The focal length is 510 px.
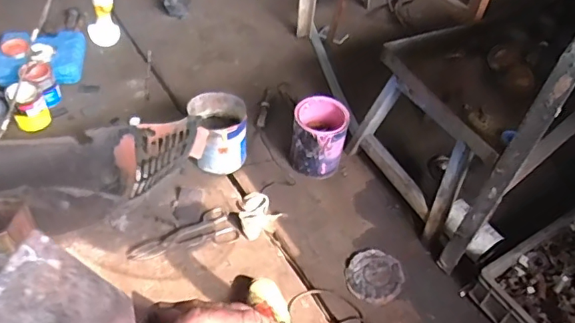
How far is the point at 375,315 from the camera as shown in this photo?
1.252 metres

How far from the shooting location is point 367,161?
1534mm

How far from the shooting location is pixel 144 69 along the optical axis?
1790 millimetres

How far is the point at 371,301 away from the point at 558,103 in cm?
65.1

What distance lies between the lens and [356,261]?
1335 mm

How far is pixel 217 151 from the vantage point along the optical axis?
1.456 meters

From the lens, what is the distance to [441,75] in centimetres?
132.5

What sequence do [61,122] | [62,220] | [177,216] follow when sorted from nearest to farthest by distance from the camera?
[62,220], [177,216], [61,122]

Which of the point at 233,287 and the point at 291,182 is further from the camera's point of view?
the point at 291,182

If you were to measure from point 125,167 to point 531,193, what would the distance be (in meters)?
1.220

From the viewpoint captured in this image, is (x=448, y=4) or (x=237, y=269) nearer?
(x=237, y=269)

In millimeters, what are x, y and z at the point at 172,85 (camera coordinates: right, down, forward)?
(-387, -257, 1709)

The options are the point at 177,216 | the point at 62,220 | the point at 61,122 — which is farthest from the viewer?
the point at 61,122

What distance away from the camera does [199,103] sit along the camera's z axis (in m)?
1.467

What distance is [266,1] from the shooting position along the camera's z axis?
207.1 cm

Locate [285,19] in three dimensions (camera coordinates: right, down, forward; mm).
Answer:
(-7, -563, 2008)

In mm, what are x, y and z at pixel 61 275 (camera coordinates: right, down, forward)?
(-131, 66, 295)

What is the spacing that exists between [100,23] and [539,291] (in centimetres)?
128.6

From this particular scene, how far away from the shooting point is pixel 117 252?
4.282ft

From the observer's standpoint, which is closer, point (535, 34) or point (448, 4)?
point (535, 34)

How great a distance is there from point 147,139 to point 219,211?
0.279 meters

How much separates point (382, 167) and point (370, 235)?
0.698ft

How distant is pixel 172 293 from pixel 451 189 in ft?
2.421
